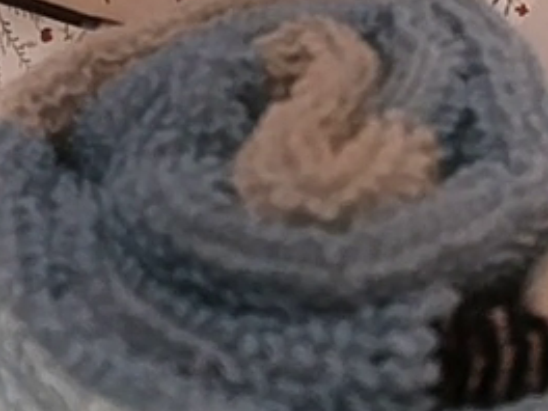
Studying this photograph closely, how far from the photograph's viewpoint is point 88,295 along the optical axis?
0.173ft

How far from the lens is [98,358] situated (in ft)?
0.17

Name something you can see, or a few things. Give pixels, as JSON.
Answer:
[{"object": "light blue towel", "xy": [302, 287]}]

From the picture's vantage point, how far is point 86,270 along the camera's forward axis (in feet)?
0.18

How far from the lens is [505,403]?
0.05 m

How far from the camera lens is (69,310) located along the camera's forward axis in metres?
0.05

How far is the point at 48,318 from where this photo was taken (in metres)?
0.05
